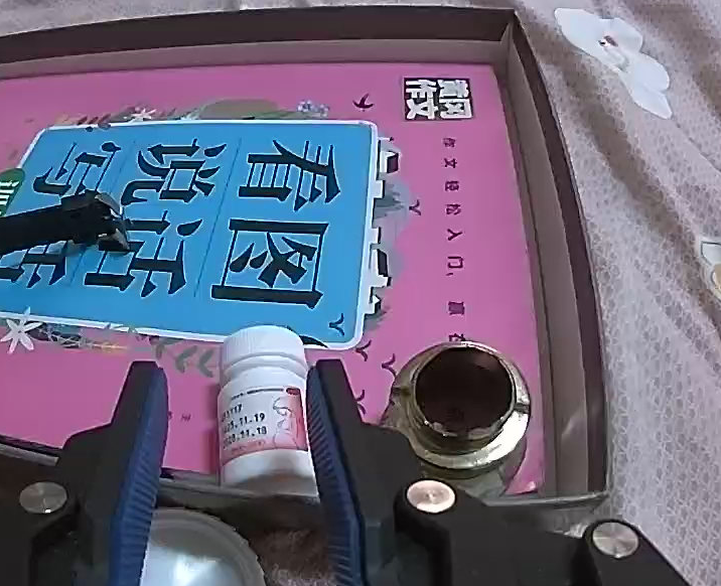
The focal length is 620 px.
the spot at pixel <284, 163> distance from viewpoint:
25.2 cm
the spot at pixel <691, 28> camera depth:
30.4 cm
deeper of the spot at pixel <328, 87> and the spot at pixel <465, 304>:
the spot at pixel <328, 87>
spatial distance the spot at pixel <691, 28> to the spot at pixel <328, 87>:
22.3 cm
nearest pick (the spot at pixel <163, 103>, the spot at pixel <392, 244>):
the spot at pixel <392, 244>
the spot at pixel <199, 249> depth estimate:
22.6 cm
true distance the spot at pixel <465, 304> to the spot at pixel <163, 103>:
18.0 cm
